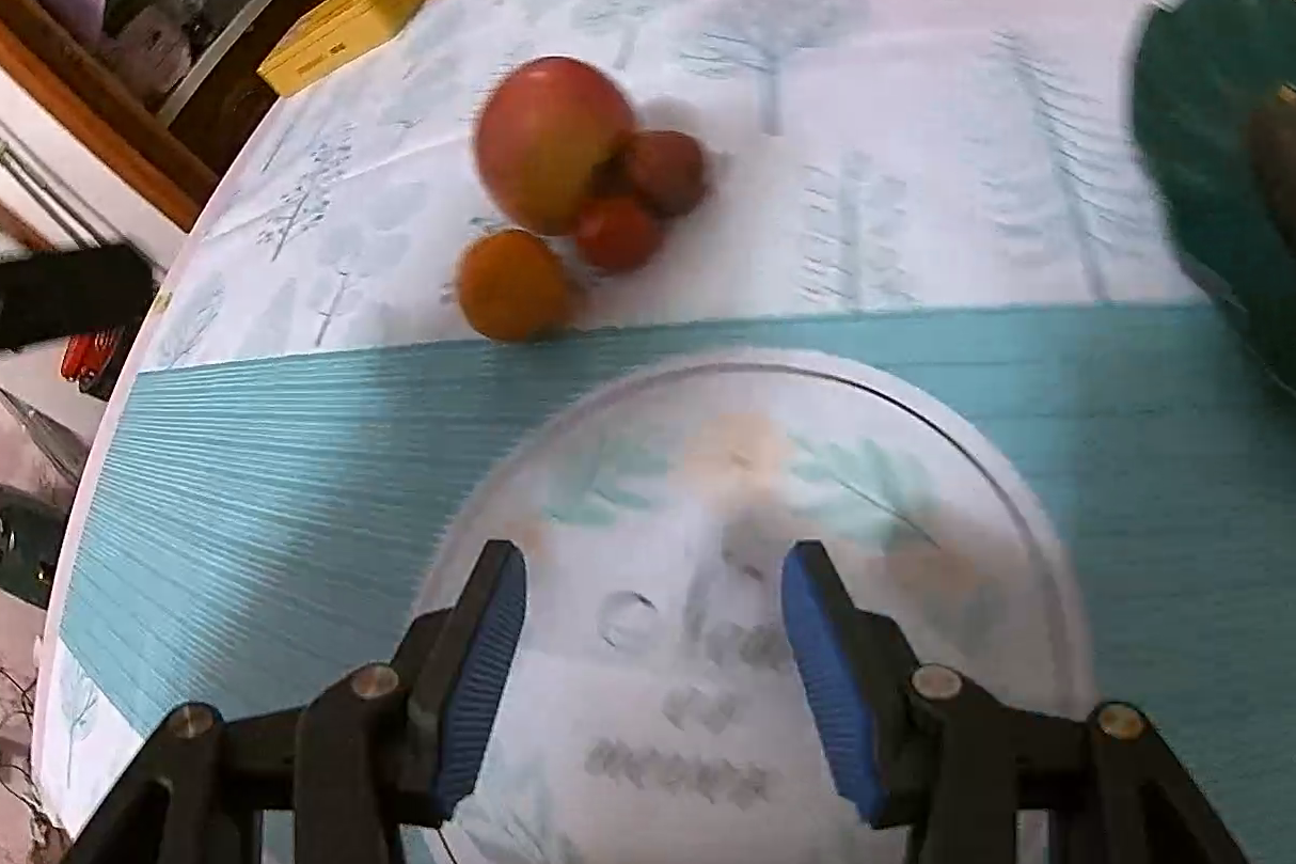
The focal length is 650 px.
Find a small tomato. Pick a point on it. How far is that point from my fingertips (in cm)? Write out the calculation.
Where the fingertips would meet: at (657, 565), depth ≈ 12.9 cm
Small tomato: at (615, 233), depth ≈ 22.4 cm
Ahead = object depth - fingertip depth = 22.4 - 12.9 = 9.5 cm
Right of the fingertips ≈ -1.4 cm
Down from the fingertips ≈ -9.0 cm
Total distance = √(ahead² + right² + down²) = √(9.5² + (-1.4)² + (-9.0)²) = 13.2 cm
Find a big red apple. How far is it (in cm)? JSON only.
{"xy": [554, 143], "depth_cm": 21.3}
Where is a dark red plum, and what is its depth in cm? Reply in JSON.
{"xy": [667, 172], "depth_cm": 22.2}
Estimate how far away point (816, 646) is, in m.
0.10
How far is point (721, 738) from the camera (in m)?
0.15
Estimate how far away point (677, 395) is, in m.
0.20
